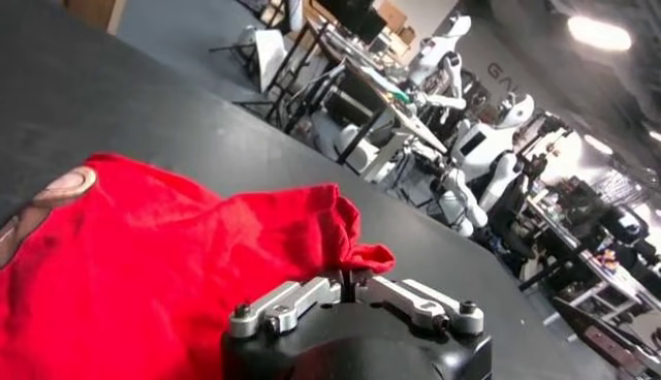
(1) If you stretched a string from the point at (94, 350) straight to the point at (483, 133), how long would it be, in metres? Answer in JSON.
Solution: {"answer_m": 2.105}
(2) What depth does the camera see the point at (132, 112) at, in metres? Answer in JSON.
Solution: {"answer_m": 0.367}
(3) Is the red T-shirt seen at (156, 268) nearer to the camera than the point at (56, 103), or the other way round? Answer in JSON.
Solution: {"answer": "red T-shirt seen at (156, 268)"}
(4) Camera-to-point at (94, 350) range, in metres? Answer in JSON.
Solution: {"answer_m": 0.179}
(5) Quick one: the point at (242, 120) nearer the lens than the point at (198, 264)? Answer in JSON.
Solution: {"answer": false}
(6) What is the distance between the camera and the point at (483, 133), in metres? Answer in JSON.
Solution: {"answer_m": 1.973}
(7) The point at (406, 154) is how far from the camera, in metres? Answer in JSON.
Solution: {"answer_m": 2.148}
